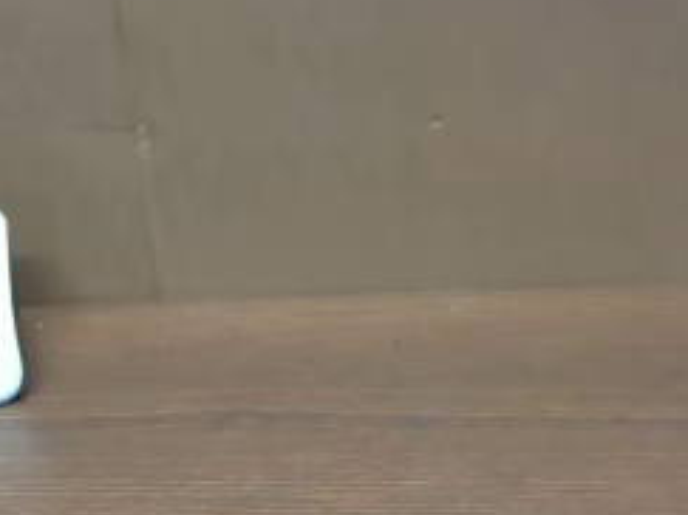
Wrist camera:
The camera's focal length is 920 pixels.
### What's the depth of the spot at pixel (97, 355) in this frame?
Somewhere near 57.2 centimeters.

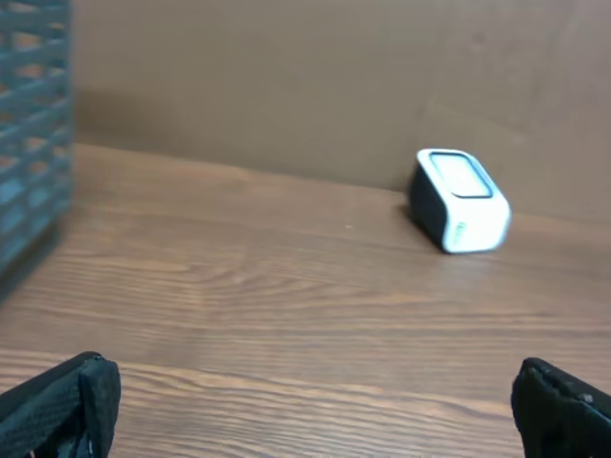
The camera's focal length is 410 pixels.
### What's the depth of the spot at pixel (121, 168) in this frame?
Somewhere near 55.3 centimeters.

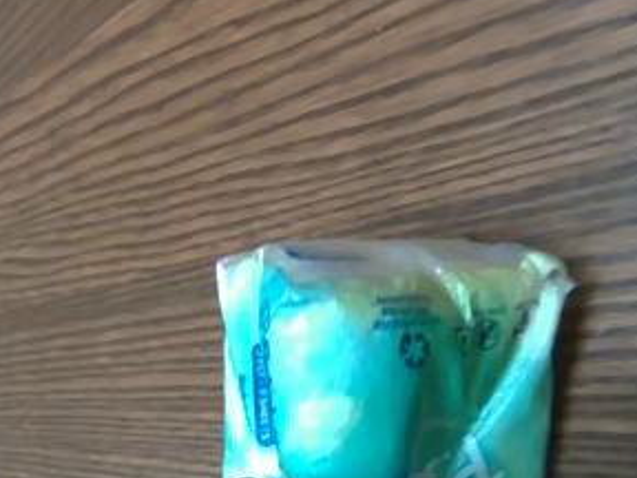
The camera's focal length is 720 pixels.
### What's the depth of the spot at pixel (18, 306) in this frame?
Somewhere near 25.3 centimeters.

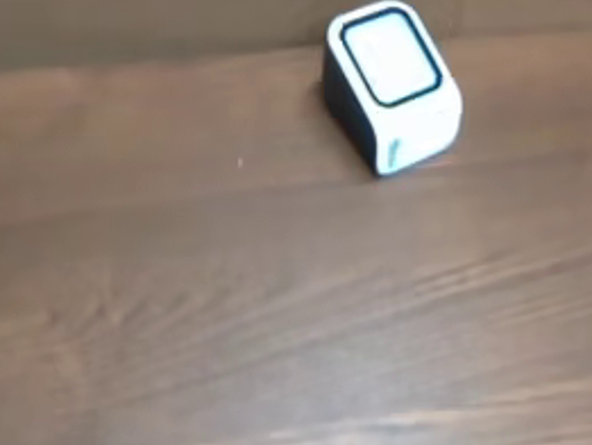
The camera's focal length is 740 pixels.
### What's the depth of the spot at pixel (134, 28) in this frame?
Somewhere near 69.2 centimeters.

